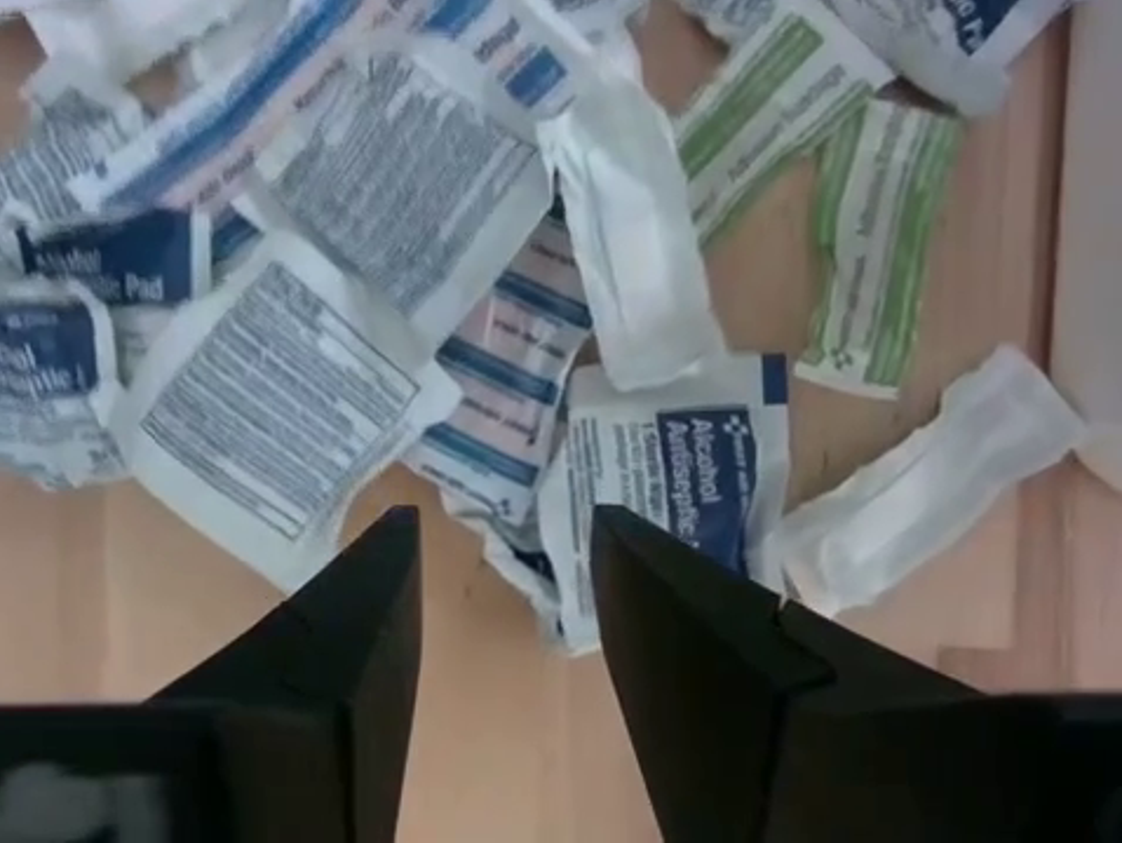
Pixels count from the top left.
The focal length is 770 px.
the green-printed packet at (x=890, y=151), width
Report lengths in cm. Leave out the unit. 2.1
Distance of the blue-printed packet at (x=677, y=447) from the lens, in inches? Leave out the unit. 5.7
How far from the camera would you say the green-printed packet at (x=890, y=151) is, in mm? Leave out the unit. 139
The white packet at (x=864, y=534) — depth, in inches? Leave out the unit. 5.7
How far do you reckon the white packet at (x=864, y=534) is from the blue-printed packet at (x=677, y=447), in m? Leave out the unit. 0.039
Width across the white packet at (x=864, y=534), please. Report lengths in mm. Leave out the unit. 21
